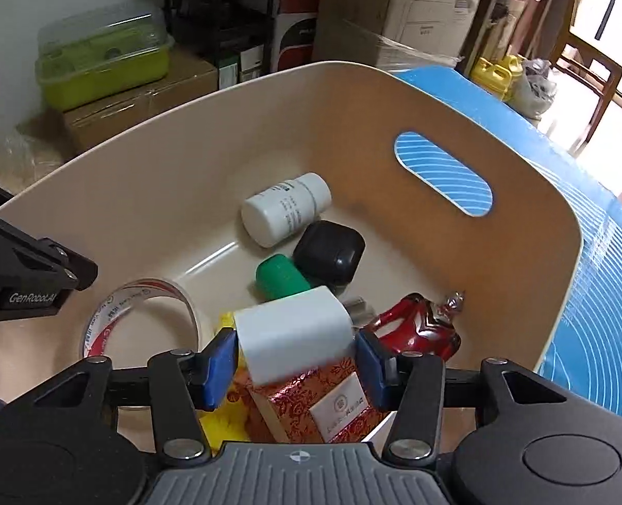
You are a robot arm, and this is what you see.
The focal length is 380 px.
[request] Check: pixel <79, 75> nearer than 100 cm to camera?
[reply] yes
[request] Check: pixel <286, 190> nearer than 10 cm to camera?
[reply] no
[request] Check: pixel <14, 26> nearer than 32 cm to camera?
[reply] no
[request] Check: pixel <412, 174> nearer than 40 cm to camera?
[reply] yes
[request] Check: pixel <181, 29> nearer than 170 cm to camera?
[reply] yes
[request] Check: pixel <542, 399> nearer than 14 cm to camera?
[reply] yes
